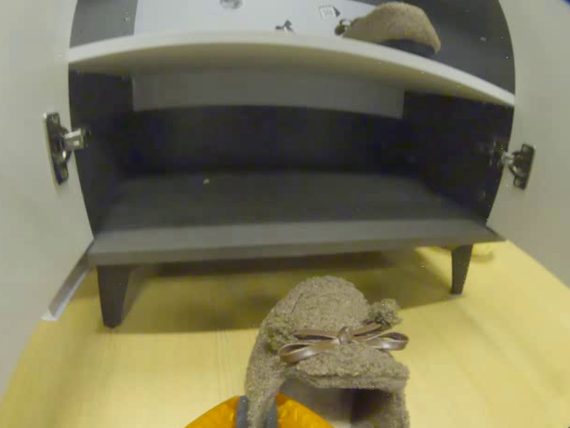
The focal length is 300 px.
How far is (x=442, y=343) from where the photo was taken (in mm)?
301

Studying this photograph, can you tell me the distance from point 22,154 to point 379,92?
0.518m

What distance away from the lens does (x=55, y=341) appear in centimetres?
24.6

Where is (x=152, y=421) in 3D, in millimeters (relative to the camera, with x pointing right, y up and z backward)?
(-113, -208, -184)

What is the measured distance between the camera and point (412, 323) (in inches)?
13.17

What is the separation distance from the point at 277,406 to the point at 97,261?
0.654ft

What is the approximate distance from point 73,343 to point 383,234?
36.9cm

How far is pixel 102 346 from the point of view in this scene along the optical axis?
0.839 ft

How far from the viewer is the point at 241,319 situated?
12.82 inches

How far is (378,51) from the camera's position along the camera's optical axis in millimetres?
218

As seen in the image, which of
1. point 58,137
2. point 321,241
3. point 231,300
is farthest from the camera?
point 231,300

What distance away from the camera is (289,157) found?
486mm

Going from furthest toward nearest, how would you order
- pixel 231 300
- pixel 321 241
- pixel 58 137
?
1. pixel 231 300
2. pixel 321 241
3. pixel 58 137

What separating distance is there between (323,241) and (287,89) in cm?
30.7

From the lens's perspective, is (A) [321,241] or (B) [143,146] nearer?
(A) [321,241]

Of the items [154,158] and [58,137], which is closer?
[58,137]

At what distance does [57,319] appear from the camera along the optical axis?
0.278m

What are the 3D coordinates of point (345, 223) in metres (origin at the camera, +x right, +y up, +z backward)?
(0.060, -0.010, -0.291)

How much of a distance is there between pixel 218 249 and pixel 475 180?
36.9 cm

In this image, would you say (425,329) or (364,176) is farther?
(364,176)

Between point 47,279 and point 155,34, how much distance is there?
221 millimetres

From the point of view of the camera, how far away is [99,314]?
11.92 inches

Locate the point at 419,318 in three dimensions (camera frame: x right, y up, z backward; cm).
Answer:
(18.4, -14.9, -34.3)
